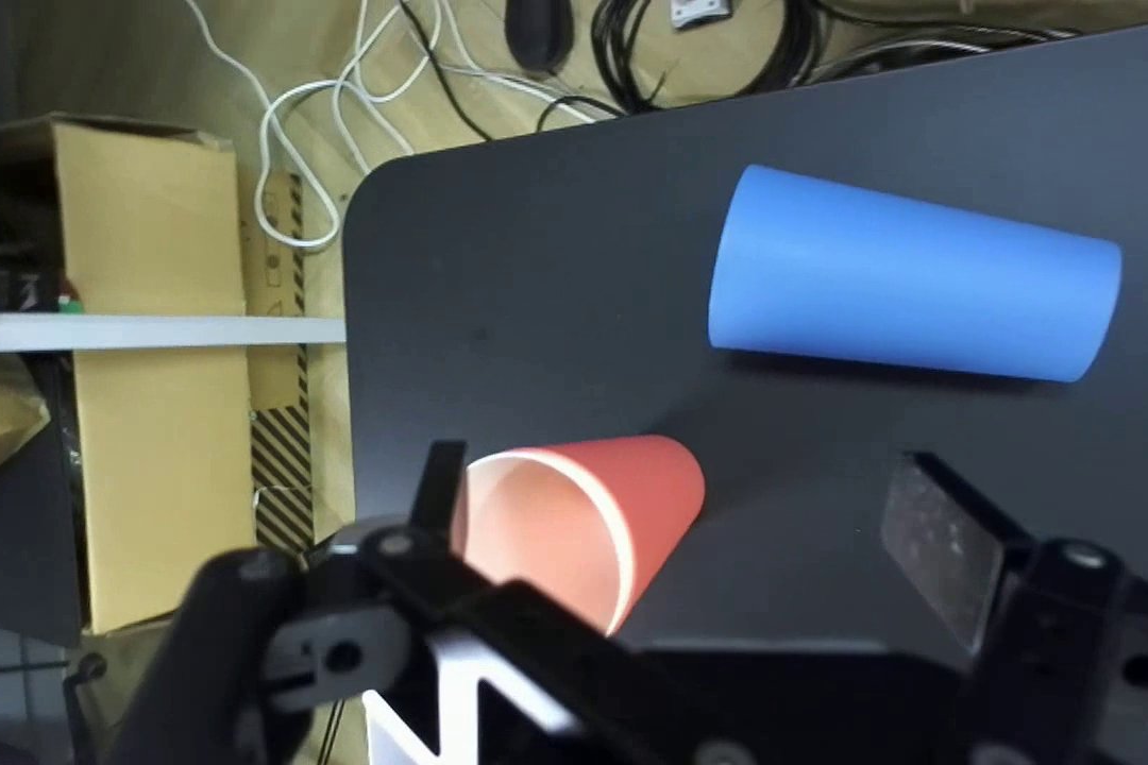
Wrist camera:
(1) I'm wondering whether the blue cup at <914, 277> is less wide than 0.2m.
A: Yes B: No
Solution: A
(2) Where along the depth axis is the blue cup at <914, 277>, counting from the camera?
A: 0.33m B: 0.47m
Solution: A
